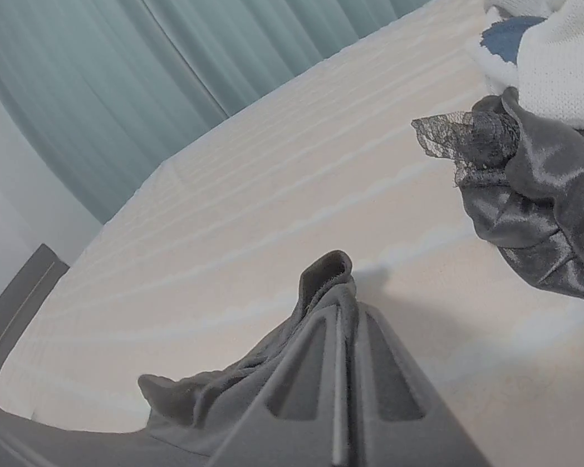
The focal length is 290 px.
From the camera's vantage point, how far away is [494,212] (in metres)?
0.123

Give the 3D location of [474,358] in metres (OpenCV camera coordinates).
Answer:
(0.078, 0.060, 0.113)

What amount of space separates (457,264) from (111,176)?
91.21 inches

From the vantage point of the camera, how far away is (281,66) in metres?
1.226

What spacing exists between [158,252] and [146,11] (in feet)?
4.534

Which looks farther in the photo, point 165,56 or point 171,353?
point 165,56

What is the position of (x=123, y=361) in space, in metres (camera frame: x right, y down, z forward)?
(-0.184, 0.146, 0.298)

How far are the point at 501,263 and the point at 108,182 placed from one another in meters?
2.405

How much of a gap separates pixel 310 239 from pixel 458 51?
0.338m

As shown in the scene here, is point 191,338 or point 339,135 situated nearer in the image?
point 191,338

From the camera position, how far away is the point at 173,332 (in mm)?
279

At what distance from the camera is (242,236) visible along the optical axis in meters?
0.325

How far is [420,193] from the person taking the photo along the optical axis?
0.648 feet

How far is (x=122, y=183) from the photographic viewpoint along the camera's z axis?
1978 millimetres

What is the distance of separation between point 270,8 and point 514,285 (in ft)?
4.565

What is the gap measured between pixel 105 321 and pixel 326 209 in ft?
1.234

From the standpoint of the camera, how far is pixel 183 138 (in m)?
1.607

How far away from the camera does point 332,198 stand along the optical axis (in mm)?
267

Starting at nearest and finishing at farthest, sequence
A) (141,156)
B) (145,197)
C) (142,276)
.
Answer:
(142,276) → (145,197) → (141,156)

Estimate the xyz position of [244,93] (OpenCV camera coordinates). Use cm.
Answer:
(-25.9, -69.3, 135.1)

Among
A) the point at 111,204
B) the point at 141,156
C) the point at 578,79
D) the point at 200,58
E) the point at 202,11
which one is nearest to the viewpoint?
the point at 578,79

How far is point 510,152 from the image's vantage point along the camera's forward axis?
0.359 ft

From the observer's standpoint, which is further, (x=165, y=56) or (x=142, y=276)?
(x=165, y=56)
